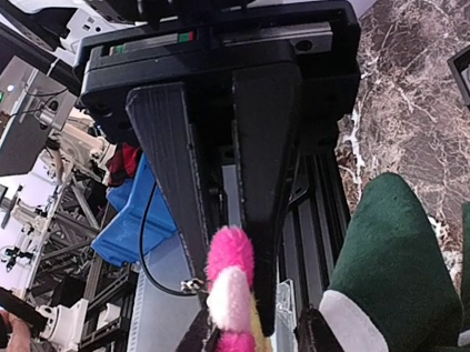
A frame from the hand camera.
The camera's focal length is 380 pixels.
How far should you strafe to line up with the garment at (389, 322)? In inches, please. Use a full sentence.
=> The sideways correction needed to align the end effector with the garment at (389, 322) is 1.9 in to the right.
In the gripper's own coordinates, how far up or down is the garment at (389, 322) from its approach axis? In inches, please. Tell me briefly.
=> You'd move 1.2 in down.
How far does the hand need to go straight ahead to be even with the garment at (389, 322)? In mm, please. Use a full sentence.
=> Along the tool axis, the garment at (389, 322) sits beyond the tool tip by 19 mm.
